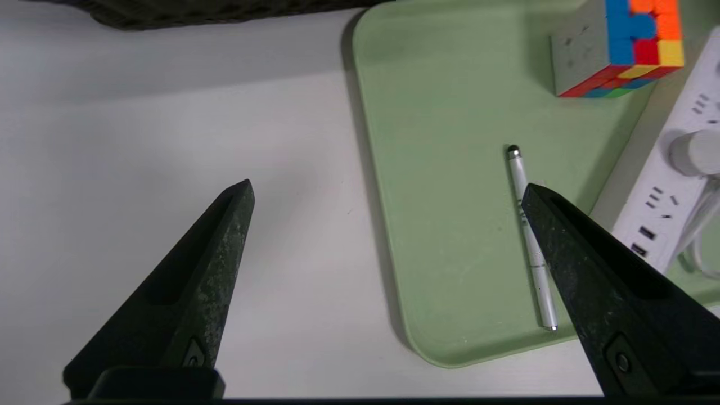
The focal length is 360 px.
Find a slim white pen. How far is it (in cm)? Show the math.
Position in the image: (548, 318)
Endpoints: (512, 145), (551, 330)
Span in the image = √((551 − 512)² + (330 − 145)²) = 189 px
Real span ≈ 13.9 cm
Distance from the camera = focal length × real span ÷ span in the image = 360 × 13.9 ÷ 189 = 26.5 cm
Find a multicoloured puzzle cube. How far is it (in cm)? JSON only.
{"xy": [619, 40], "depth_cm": 23.8}
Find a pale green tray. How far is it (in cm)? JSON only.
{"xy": [453, 54], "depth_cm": 28.7}
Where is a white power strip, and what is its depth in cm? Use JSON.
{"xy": [646, 203], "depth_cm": 25.6}
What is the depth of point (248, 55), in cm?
27.0
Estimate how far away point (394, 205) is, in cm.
26.7
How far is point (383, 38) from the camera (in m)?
0.28
